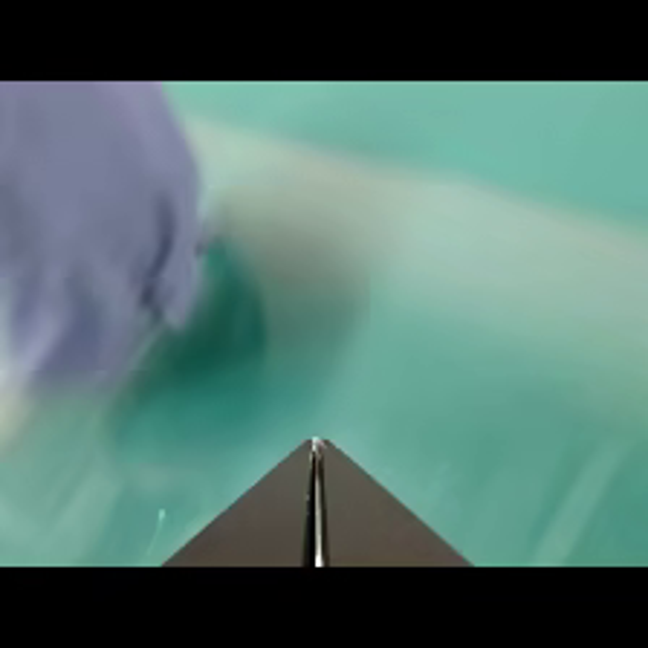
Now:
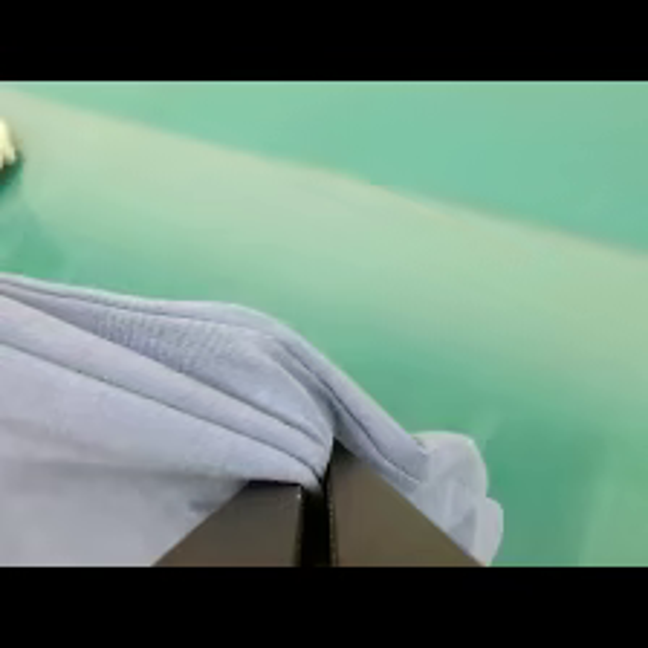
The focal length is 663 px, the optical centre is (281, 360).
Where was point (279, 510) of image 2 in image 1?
on the gripper
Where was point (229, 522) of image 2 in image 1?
on the gripper
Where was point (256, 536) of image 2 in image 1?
on the gripper
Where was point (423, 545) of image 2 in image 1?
on the gripper
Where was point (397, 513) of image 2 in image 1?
on the gripper
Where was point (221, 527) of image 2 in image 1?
on the gripper
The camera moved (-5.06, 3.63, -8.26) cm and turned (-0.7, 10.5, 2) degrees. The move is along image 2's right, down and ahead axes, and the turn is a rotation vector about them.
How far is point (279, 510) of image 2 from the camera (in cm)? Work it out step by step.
In image 1: it moves with the camera, so can't triangulate
Depth by eye ≈ 12.4 cm
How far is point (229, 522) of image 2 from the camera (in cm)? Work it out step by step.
In image 1: it moves with the camera, so can't triangulate
Depth by eye ≈ 11.8 cm
